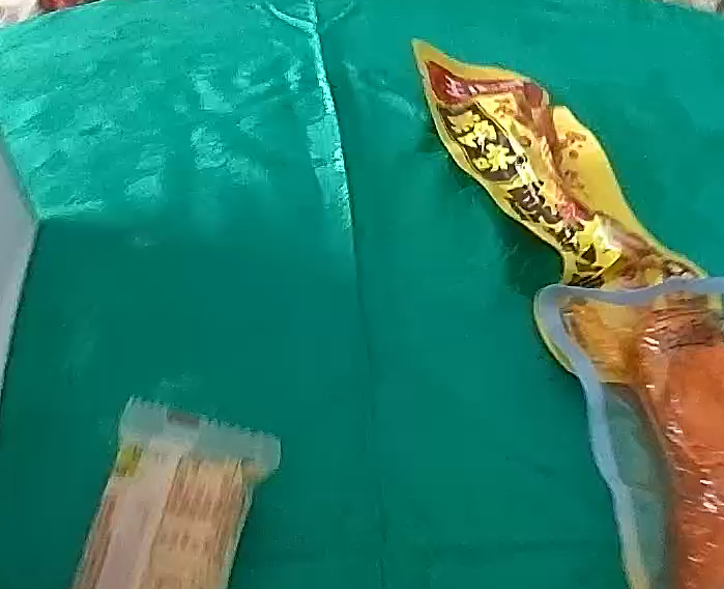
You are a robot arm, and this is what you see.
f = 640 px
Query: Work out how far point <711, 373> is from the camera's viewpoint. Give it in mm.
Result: 160mm.
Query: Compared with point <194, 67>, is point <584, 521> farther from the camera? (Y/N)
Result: N.
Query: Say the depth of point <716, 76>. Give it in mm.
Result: 313mm.
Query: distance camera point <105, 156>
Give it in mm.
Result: 239mm.
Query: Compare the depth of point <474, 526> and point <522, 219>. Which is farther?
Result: Point <522, 219>.
